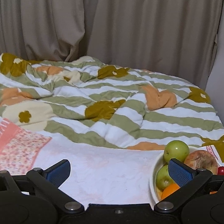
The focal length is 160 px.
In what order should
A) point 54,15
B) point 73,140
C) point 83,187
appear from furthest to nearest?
1. point 54,15
2. point 73,140
3. point 83,187

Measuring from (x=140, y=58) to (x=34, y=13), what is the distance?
1.007 metres

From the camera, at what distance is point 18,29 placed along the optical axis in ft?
3.592

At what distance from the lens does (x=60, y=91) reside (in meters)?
0.871

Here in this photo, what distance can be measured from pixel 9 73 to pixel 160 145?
100.8cm

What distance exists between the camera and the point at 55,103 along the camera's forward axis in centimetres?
77.4

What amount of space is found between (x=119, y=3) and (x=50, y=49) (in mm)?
675

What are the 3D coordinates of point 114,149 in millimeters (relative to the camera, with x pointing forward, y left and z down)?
(393, -7, 97)

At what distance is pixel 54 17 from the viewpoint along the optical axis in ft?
3.331

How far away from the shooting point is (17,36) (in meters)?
1.130

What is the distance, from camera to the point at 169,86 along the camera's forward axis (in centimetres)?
102.0

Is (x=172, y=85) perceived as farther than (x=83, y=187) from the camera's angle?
Yes

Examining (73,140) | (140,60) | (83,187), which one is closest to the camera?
(83,187)

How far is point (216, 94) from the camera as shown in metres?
1.039

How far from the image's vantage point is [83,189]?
0.916 feet

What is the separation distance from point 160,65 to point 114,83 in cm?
57.8

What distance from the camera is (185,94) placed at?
93.8cm

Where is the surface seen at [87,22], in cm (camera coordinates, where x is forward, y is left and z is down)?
(111.8, 20.1, -72.4)

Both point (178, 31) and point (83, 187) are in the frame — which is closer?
point (83, 187)

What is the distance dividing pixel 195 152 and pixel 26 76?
987 millimetres

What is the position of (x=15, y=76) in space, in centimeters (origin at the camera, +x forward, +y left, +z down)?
(86.8, 62.9, -24.6)

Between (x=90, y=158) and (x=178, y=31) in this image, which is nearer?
(x=90, y=158)

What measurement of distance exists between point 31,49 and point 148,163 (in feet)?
4.412
